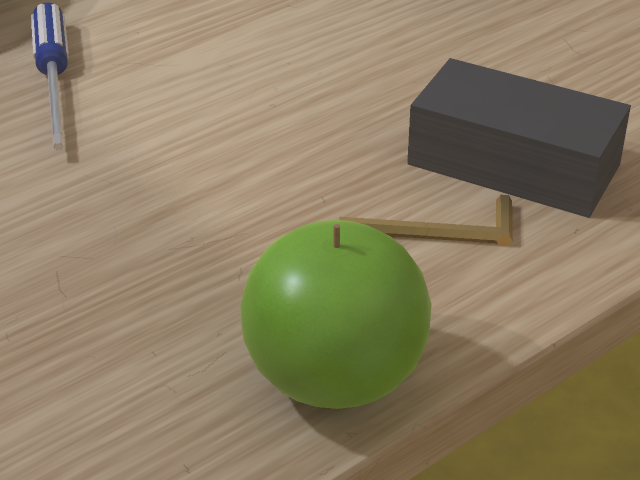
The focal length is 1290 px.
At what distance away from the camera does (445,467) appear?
140.2 cm

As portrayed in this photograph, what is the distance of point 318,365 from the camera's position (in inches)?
19.74

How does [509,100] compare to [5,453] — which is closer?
[5,453]

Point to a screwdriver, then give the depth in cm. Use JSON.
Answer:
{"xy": [51, 57], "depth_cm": 73.4}

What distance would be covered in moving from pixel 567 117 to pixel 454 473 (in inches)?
31.95

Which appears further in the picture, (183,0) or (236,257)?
(183,0)

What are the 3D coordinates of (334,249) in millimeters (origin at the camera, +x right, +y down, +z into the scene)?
(6, 4, 511)

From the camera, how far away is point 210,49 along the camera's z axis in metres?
0.769

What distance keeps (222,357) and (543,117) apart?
0.208 m

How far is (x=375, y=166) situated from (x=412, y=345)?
184 mm

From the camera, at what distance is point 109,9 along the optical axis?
0.807 m

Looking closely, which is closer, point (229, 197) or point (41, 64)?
point (229, 197)

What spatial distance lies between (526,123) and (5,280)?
0.869 ft

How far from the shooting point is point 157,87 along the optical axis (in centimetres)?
73.7

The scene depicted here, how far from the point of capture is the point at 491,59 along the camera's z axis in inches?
29.95

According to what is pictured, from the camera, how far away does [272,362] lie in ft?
1.679

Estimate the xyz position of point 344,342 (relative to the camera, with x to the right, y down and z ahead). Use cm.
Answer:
(0.9, 4.0, 49.8)

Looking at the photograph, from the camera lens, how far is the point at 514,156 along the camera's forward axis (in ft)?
2.112

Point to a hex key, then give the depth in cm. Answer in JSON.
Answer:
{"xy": [450, 230], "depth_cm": 62.6}
